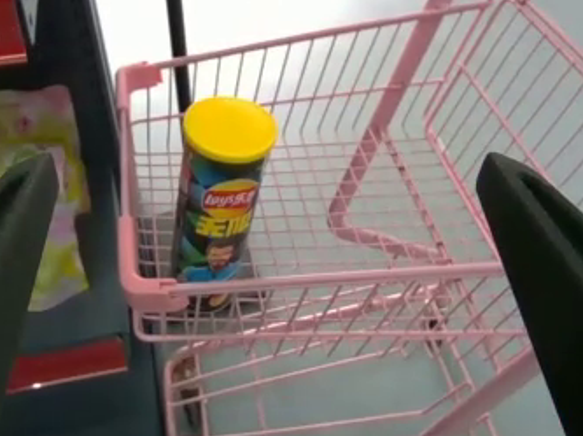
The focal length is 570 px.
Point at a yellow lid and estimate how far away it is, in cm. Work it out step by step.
Position in the image: (228, 123)
Endpoints: (184, 130), (275, 130)
Span in the image = 275 − 184 = 91 px
True span ≈ 6.5 cm
Distance from the camera = focal length × true span ÷ span in the image = 570 × 6.5 ÷ 91 = 40.7 cm
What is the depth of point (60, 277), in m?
0.655
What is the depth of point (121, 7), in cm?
205.0
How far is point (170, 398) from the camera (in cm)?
100.1
